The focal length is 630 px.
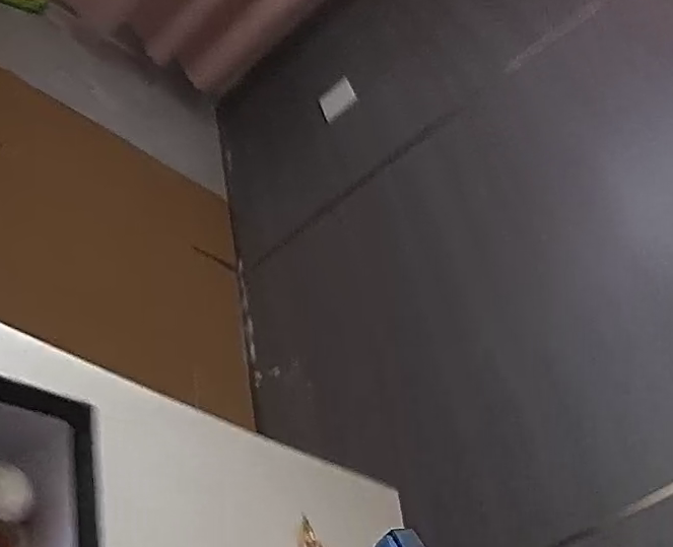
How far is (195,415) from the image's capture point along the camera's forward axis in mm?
318

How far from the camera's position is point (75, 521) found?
175 millimetres

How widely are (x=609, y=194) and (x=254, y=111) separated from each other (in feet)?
3.27

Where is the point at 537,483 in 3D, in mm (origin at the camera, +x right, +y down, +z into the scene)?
(253, 239, 701)

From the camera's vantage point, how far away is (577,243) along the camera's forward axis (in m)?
0.82

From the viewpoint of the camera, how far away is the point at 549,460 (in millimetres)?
707

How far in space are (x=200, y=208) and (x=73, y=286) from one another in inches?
18.67

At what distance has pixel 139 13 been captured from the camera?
1.40 m

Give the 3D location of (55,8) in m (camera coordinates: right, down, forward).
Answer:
(-0.658, -0.699, 1.369)

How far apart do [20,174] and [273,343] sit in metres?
0.54

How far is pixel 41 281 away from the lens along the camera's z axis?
85.2 centimetres

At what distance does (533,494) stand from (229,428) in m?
0.50

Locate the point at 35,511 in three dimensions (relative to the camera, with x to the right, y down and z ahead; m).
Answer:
(-0.102, 0.082, 0.185)

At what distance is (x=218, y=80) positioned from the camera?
1597mm

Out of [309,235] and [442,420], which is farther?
[309,235]

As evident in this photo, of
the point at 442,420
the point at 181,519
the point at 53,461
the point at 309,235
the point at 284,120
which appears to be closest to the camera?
the point at 53,461

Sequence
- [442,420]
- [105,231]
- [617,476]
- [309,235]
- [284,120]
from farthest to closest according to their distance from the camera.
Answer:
[284,120]
[309,235]
[105,231]
[442,420]
[617,476]

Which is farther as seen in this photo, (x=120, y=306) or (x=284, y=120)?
(x=284, y=120)

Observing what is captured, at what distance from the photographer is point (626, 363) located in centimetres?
70.0

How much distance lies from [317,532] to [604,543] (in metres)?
0.44

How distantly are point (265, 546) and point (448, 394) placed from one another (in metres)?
0.57

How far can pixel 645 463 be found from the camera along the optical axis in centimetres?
63.0

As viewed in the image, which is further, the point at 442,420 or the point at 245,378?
the point at 245,378
